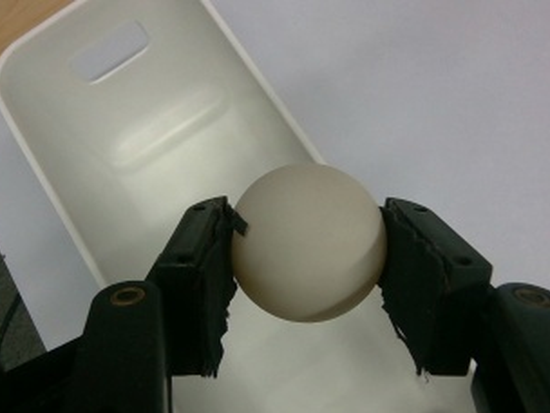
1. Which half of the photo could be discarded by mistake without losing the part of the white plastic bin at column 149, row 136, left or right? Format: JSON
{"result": "right"}
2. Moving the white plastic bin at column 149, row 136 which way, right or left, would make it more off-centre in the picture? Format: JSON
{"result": "left"}
